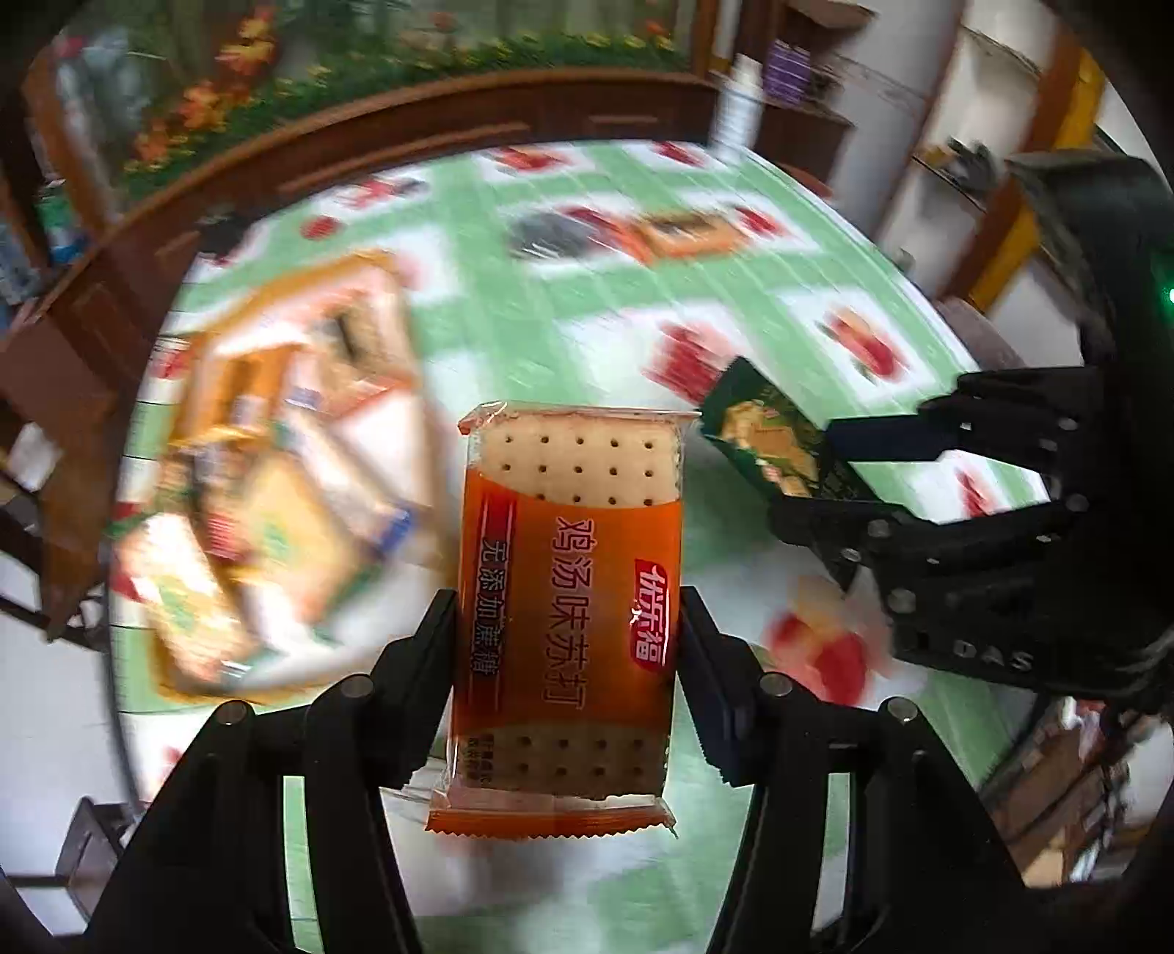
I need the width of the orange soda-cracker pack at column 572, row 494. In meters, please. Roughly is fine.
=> 0.05
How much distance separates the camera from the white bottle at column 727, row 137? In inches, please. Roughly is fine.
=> 18
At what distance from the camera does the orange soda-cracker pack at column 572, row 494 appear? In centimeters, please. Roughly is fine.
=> 11
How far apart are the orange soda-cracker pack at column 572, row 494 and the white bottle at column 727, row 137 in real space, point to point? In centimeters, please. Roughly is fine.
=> 62
